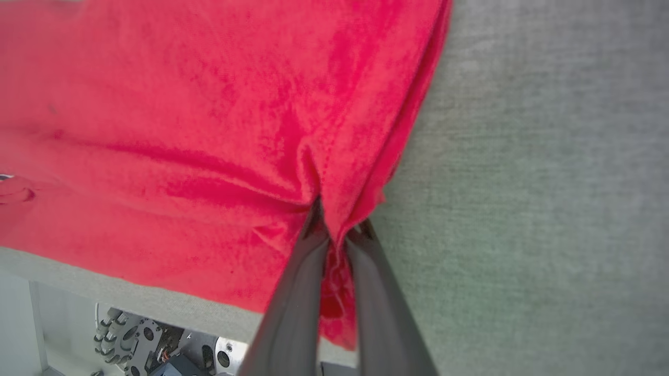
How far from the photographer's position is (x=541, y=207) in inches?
3.15

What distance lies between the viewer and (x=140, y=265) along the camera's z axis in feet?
0.467

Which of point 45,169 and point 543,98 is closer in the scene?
point 543,98

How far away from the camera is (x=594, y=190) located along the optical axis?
2.92 inches

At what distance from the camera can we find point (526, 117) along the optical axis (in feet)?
0.252

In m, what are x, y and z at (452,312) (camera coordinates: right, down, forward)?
(0.045, 0.049, 0.095)

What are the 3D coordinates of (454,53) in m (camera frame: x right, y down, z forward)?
(0.038, -0.041, 0.079)

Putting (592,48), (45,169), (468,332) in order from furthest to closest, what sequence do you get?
(45,169), (468,332), (592,48)

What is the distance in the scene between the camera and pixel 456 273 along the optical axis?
9.3cm

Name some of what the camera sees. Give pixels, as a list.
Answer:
- shirt (183, 105)

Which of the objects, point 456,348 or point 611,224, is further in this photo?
point 456,348

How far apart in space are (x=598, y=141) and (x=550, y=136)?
1.3cm

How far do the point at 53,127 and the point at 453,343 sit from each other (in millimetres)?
220

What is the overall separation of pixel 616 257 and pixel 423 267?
2.32 inches

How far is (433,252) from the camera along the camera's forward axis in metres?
0.094

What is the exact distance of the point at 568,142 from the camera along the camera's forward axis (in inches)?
2.92

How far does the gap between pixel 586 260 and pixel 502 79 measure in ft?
0.209

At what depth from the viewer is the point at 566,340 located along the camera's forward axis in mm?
84
